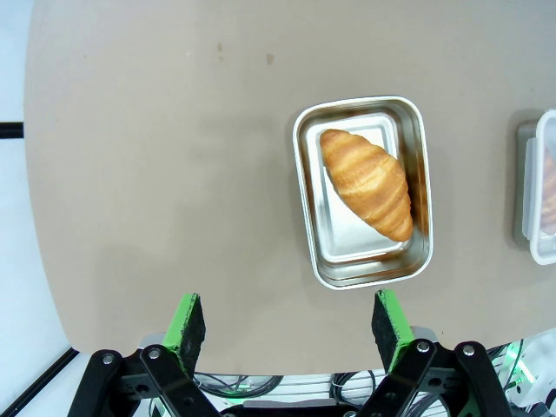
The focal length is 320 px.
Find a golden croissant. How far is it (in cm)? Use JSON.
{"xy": [367, 177], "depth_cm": 29.2}
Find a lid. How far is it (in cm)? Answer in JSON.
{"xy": [539, 197], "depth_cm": 27.4}
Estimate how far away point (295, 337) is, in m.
0.391
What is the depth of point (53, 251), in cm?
38.8
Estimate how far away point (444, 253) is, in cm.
35.6
